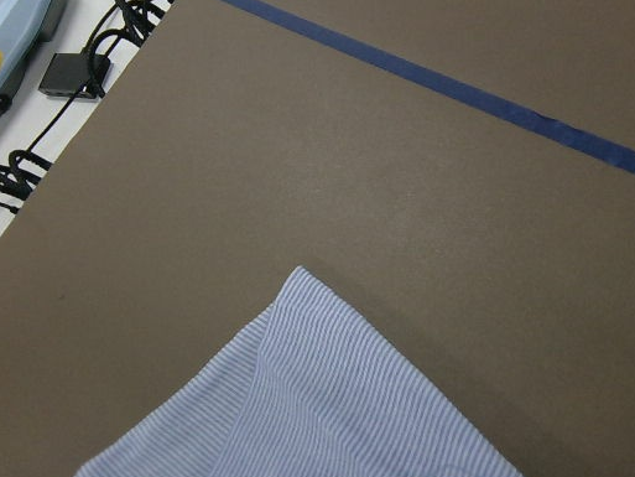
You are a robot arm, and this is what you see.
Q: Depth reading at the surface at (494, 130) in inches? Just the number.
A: 10.7
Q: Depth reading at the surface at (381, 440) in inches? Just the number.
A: 9.4
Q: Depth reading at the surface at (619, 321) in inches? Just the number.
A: 8.7
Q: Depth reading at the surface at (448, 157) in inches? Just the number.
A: 10.9
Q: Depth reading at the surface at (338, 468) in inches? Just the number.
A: 9.5
